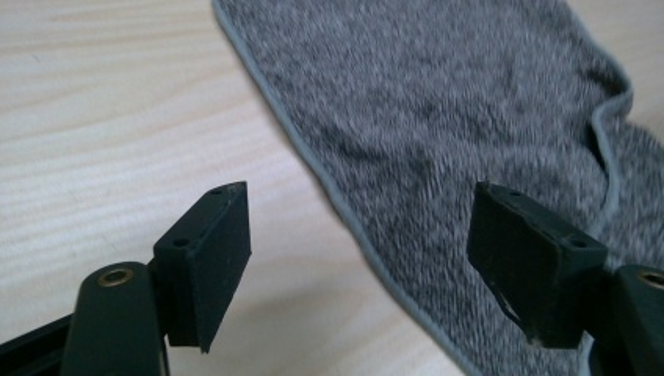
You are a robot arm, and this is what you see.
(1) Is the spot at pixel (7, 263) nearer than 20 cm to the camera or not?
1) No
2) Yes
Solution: 2) Yes
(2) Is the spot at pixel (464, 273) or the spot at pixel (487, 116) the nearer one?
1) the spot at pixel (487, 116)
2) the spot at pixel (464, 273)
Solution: 2) the spot at pixel (464, 273)
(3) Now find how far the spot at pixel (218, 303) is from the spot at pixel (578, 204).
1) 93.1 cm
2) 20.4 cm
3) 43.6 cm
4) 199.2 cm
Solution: 2) 20.4 cm
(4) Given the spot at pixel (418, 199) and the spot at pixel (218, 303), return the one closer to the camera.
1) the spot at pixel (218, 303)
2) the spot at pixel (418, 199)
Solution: 1) the spot at pixel (218, 303)
